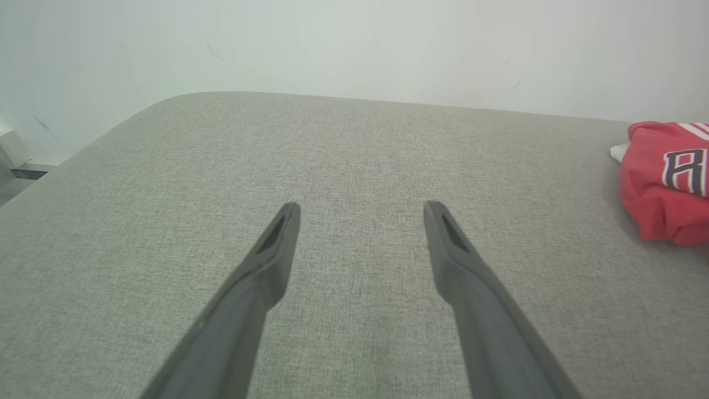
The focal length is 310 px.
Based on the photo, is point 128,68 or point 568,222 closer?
point 568,222

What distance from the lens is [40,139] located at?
709 millimetres

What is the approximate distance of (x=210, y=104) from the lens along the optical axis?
0.406 m

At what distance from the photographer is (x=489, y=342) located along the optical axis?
0.210 ft

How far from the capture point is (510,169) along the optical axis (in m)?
0.289

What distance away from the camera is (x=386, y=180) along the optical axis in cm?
26.8

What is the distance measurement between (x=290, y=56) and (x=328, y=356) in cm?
55.9

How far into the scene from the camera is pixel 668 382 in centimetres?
15.6

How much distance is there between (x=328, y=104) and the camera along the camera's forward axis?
16.15 inches

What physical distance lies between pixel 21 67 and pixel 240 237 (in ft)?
2.633

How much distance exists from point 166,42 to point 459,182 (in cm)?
61.6

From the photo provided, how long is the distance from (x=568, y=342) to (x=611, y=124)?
397 mm

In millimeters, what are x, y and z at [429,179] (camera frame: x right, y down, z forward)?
(66, -18, 271)

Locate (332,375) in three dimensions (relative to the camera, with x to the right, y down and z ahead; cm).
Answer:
(-1.1, 9.1, 15.7)

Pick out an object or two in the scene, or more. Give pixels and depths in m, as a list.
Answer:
- garment [688,183]: 0.195 m

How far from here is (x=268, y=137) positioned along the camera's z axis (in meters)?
0.325

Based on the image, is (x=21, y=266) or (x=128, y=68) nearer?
(x=21, y=266)

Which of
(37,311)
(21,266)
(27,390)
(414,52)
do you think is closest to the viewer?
(27,390)
